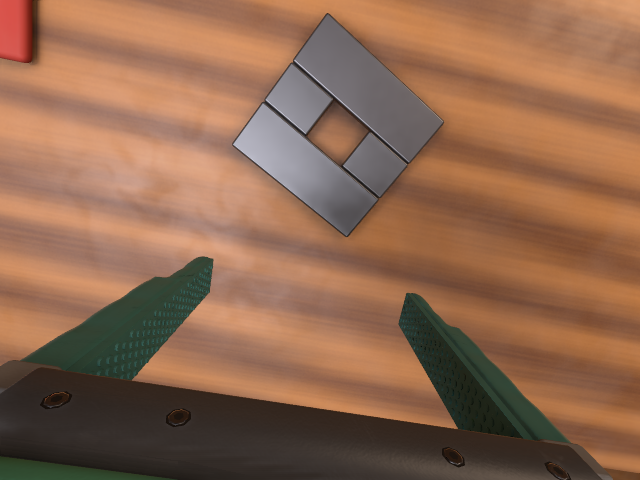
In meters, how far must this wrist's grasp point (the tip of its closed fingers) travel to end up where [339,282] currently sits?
0.062

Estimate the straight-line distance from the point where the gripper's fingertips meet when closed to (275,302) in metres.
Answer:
0.070

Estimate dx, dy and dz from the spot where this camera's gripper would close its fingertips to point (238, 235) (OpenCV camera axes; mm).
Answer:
(-60, -39, 47)

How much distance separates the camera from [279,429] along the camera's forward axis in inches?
2.53

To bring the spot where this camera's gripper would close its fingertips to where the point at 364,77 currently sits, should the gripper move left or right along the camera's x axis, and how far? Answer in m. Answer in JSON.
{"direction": "right", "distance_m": 0.040}

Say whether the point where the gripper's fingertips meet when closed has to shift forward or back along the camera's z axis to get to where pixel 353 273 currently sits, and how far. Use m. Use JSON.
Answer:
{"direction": "forward", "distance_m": 0.056}

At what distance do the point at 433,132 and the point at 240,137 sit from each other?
14.5cm

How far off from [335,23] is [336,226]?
144 mm

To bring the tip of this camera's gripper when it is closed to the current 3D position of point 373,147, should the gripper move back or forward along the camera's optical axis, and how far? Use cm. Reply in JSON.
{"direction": "forward", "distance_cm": 2.7}

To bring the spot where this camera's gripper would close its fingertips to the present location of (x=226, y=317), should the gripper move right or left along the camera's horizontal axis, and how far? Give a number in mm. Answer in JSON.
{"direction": "left", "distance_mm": 74}

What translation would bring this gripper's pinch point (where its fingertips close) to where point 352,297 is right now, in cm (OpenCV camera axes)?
(3.6, 1.5, 6.1)

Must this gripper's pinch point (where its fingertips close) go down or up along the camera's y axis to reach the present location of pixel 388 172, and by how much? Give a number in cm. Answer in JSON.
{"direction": "up", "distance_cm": 8.7}

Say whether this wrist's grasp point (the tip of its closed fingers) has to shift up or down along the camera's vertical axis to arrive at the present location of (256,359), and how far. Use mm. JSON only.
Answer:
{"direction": "down", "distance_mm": 73}

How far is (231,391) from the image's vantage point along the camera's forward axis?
0.283m

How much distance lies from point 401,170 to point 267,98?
0.113 meters

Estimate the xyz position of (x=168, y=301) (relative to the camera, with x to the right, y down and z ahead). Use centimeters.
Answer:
(-6.8, 2.8, 13.7)

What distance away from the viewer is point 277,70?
227mm

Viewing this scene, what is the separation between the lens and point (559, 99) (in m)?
0.235

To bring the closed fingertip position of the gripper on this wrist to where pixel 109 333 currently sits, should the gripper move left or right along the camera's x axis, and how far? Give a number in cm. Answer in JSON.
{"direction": "left", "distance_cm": 6.2}

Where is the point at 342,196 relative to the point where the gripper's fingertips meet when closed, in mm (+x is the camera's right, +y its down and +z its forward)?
(25, -69, 34)
